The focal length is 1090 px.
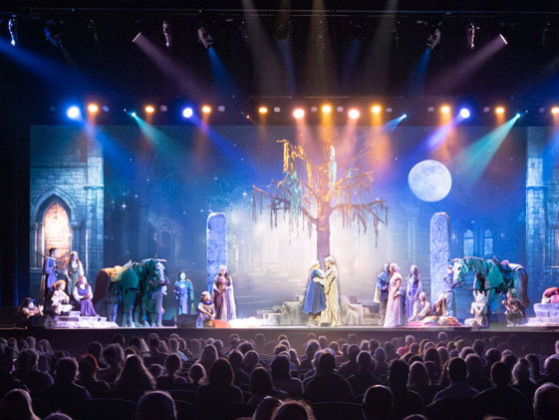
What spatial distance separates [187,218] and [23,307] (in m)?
7.18

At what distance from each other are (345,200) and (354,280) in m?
2.01

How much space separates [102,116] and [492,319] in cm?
998

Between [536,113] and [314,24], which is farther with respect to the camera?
[536,113]

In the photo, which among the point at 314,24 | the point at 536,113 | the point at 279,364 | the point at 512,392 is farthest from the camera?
the point at 536,113

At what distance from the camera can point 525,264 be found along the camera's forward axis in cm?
2583

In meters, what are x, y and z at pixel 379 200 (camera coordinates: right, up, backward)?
(2.45, 0.24, -26.68)

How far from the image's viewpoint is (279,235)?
88.7ft

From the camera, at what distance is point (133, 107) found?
2432cm

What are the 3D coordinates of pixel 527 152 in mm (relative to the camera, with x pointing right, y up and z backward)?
(6010, 1397, -26248)

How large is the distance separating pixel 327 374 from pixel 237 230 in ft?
60.8

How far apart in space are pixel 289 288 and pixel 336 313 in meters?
3.93

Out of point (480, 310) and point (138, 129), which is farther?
point (138, 129)

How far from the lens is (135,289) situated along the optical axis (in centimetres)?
2244

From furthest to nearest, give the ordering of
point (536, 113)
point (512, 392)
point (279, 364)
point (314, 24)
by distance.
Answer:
point (536, 113), point (314, 24), point (279, 364), point (512, 392)

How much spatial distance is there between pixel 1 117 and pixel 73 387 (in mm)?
12966

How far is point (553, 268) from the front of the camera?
25494mm

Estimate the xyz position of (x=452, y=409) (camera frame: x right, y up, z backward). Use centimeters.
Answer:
(113, -129, -703)

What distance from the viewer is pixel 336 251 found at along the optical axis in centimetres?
2687

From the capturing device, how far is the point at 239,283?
27.0 m

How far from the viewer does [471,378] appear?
940 cm

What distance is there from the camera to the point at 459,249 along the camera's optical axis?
1046 inches
